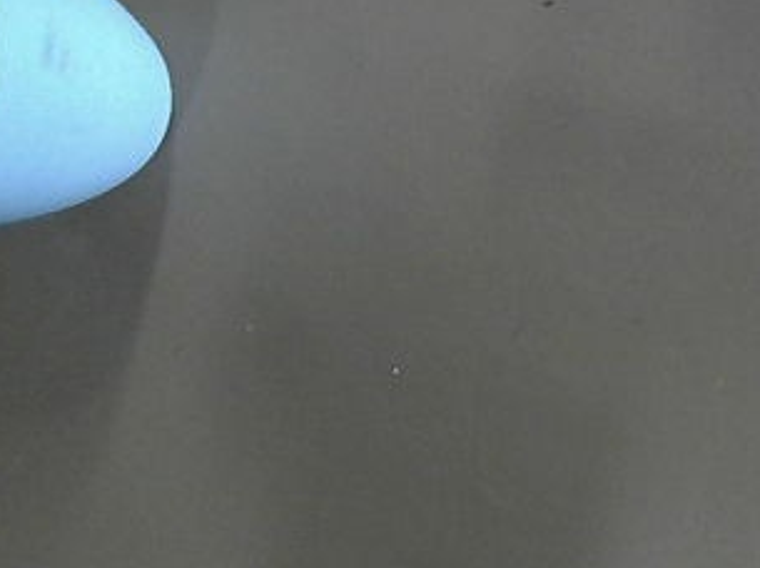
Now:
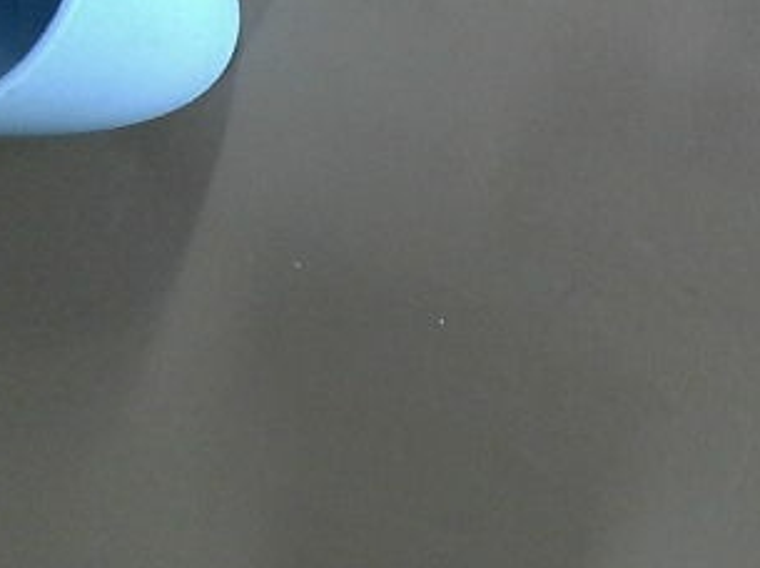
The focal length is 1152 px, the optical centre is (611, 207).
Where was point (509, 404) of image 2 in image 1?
[468, 448]
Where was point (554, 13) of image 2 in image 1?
[479, 61]
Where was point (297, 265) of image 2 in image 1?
[249, 329]
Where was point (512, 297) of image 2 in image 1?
[461, 342]
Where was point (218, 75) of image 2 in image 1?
[154, 150]
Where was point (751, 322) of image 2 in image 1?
[697, 346]
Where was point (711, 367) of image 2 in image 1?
[662, 394]
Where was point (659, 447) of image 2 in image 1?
[618, 477]
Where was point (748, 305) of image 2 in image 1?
[693, 330]
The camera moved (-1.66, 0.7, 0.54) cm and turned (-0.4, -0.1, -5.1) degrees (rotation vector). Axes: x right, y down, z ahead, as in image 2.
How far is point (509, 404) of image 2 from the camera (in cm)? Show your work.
Match in image 1: (468, 448)
Lens distortion: small
Without the rotation = (468, 448) rotated by (0.4, 0.1, 5.1) degrees = (450, 426)
Parallax in x = 450 − 509 = -59 px
Pixels from centre = 450 − 611 = -161 px
Depth = (focal length × move right − pixels from centre × move ahead) ÷ parallax = (1152 × (-1.66) − (-161) × 0.54) ÷ (-59) = (-1912.32 − (-86.94)) ÷ (-59) = -1825.38 ÷ (-59) = 30.9 cm
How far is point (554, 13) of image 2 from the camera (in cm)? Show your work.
Match in image 1: (479, 61)
Lens distortion: small
Without the rotation = (479, 61) rotated by (0.4, 0.1, 5.1) degrees = (495, 42)
Parallax in x = 495 − 554 = -59 px
Pixels from centre = 495 − 611 = -116 px
Depth = (focal length × move right − pixels from centre × move ahead) ÷ parallax = (1152 × (-1.66) − (-116) × 0.54) ÷ (-59) = (-1912.32 − (-62.64)) ÷ (-59) = -1849.68 ÷ (-59) = 31.4 cm
